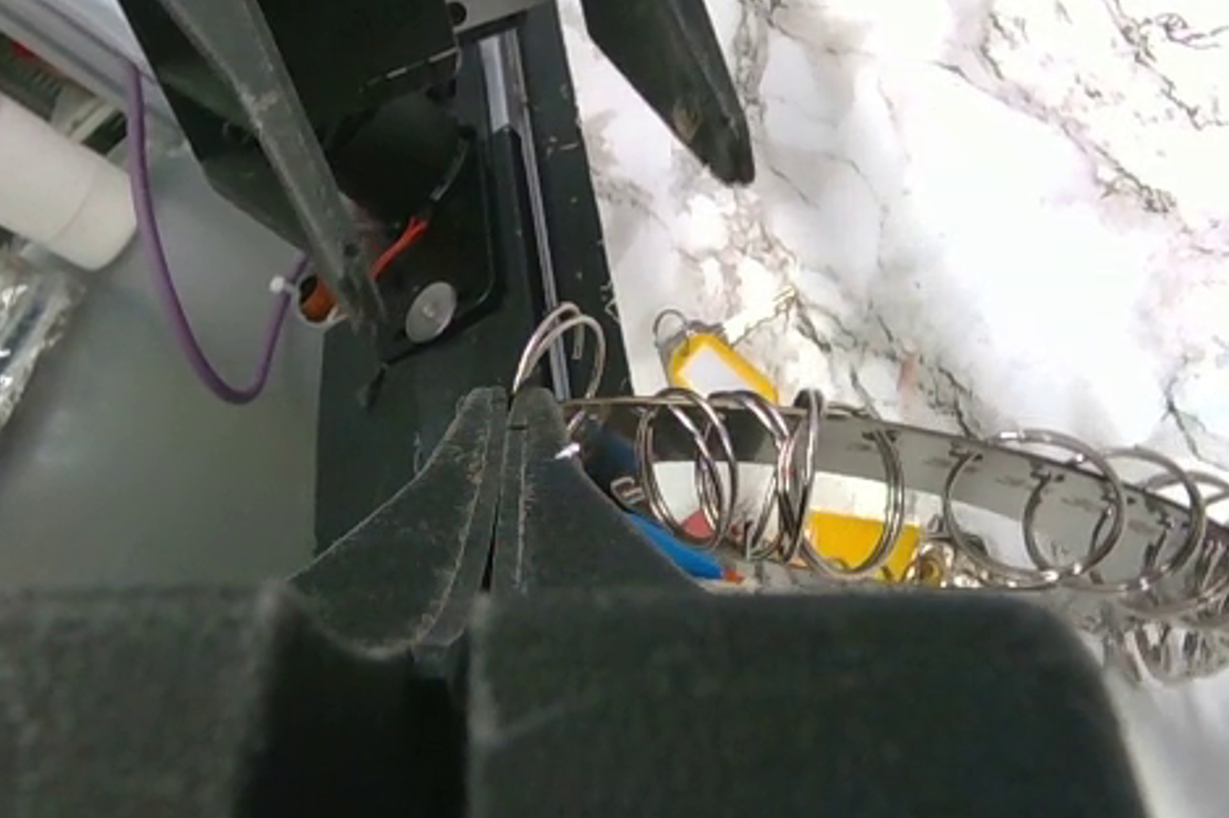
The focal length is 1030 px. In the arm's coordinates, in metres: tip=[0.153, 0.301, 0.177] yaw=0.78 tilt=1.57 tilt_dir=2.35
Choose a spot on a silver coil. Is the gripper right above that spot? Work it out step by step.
Silver coil: pixel (1172, 562)
Going straight down, the gripper lands at: (936, 707)
Offset right in the picture ≈ 0.064 m
Offset up in the picture ≈ 0.009 m
Picture right, in the arm's axes = (cos(yaw), sin(yaw)) = (cos(0.78), sin(0.78)) = (0.711, 0.703)
Picture up, in the arm's axes = (-sin(yaw), cos(yaw)) = (-0.703, 0.711)
Move = offset right * picture right + offset up * picture up = 0.064 * (0.711, 0.703) + 0.009 * (-0.703, 0.711) = (0.039, 0.051) m
Goal = tip + move = (0.153, 0.301) + (0.039, 0.051) = (0.192, 0.352) m
Distance to move = sqrt(0.039^2 + 0.051^2) = 0.064 m
Lined up (within 0.02 m)? 0.064 >= 0.02, so no
